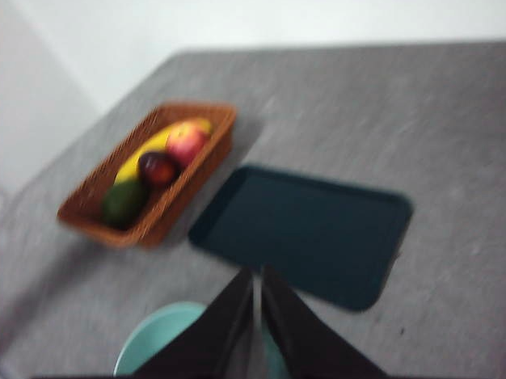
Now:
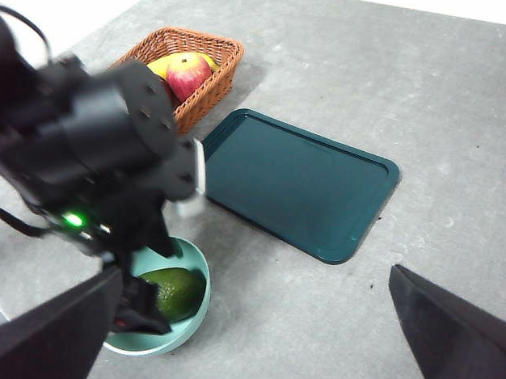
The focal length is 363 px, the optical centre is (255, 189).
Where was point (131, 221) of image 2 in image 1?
moved
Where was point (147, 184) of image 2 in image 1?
moved
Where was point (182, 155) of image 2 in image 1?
moved
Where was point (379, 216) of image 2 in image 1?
[398, 254]
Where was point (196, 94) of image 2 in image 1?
[196, 160]
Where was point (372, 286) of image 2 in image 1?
[403, 331]
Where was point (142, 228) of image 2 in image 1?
moved
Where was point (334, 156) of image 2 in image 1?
[341, 197]
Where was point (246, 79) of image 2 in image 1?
[244, 136]
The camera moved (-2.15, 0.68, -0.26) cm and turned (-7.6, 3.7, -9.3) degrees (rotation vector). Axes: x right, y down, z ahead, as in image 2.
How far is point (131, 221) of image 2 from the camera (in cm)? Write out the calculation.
Match in image 1: it moved, so can't triangulate
Estimated depth ≈ 25.9 cm
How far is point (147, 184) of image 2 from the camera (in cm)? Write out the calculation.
Match in image 1: it moved, so can't triangulate
Estimated depth ≈ 24.1 cm
